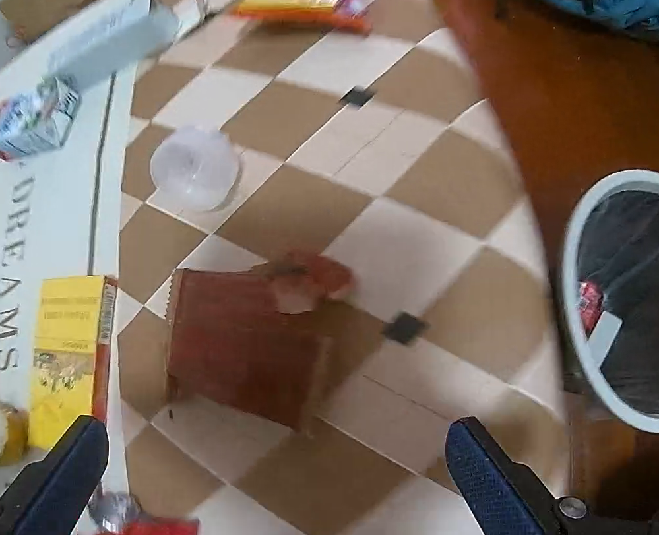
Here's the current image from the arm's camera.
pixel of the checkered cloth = (384, 172)
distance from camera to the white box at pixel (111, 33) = 218mm
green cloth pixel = no green cloth in view
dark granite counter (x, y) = not in the image
